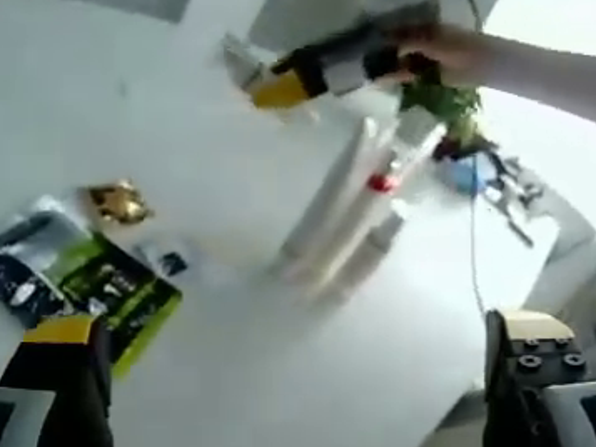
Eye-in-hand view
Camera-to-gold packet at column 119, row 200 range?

320 mm.

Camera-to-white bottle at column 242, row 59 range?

276 mm.

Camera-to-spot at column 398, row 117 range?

1057 mm.

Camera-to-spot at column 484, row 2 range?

1918 mm.

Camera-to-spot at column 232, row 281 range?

325 mm.

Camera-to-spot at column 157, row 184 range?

369 mm.

